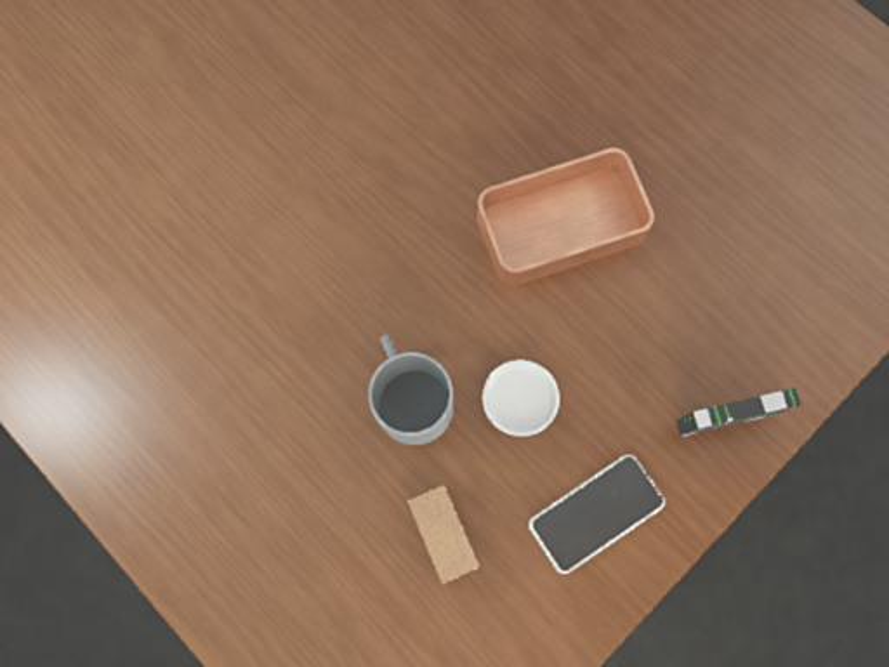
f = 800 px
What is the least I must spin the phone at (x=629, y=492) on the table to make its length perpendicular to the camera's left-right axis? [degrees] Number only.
62
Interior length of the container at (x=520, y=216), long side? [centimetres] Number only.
18.7
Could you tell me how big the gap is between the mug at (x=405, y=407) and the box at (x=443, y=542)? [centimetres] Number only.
5.4
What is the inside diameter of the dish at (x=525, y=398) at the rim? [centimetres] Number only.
8.4
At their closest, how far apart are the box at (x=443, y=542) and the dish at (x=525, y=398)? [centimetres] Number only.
9.1
